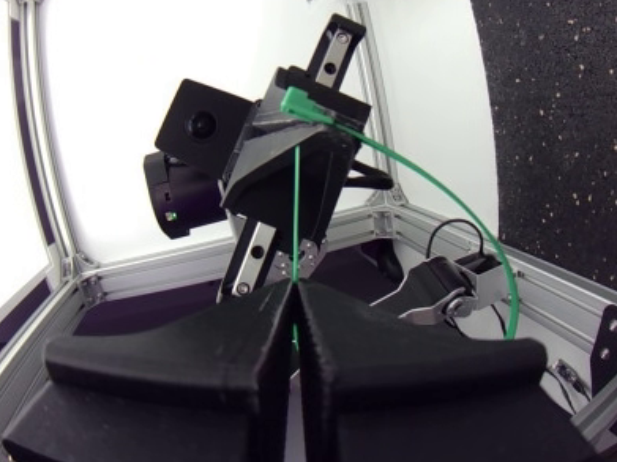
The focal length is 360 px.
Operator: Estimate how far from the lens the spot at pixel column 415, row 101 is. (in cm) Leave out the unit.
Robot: 64.3
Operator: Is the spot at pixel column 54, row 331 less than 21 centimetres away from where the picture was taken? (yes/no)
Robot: no
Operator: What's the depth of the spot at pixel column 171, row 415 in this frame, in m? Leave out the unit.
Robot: 0.039
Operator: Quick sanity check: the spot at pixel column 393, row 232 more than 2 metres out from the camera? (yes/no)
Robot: no
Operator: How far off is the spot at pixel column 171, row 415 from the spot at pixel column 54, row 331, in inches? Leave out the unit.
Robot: 26.7
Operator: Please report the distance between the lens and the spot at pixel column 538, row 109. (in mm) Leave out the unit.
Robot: 348
